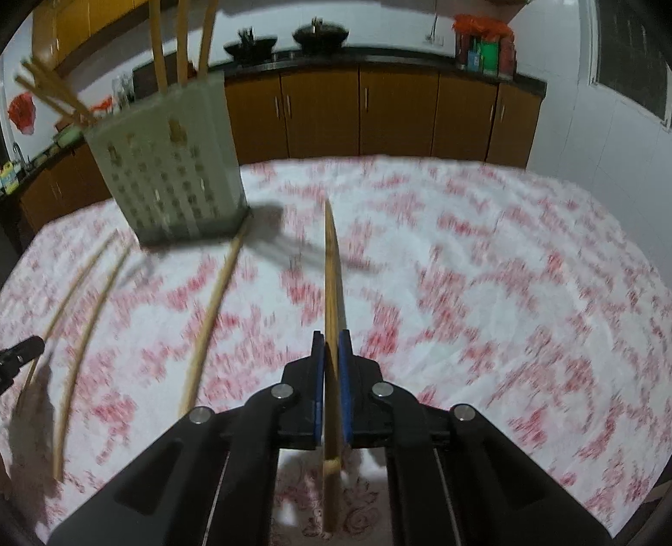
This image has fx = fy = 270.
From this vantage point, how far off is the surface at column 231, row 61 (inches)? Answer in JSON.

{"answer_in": 49}

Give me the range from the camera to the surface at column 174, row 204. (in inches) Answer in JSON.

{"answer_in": 8}

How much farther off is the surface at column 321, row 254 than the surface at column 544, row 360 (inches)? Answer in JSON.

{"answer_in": 3}

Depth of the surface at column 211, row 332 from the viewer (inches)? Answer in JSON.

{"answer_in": 6}

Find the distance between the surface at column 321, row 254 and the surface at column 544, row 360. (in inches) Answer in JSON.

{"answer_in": 7}

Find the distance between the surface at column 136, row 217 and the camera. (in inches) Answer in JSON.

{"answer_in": 8}

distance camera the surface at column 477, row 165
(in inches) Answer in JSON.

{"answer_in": 14}

